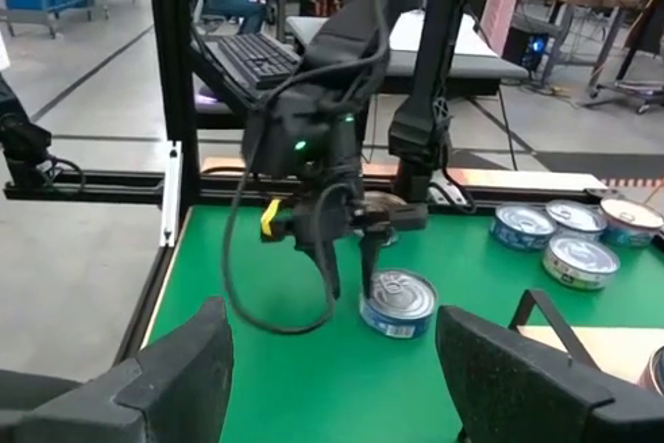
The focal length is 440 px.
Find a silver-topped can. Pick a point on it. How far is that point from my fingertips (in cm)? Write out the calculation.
Where the fingertips would meet: pixel (342, 319), depth: about 10.9 cm
Silver-topped can: pixel (582, 223), depth: about 64.4 cm
Forward = object depth - fingertip depth = 64.4 - 10.9 = 53.5 cm
Right of the fingertips: about 40.8 cm
Down from the fingertips: about -5.0 cm
Distance = sqrt(forward^2 + right^2 + down^2) = sqrt(53.5^2 + 40.8^2 + (-5.0)^2) = 67.5 cm
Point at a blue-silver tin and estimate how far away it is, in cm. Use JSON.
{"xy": [522, 228], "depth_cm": 62.3}
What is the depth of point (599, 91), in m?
4.346
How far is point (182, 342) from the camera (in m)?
0.081
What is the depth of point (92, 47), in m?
4.552
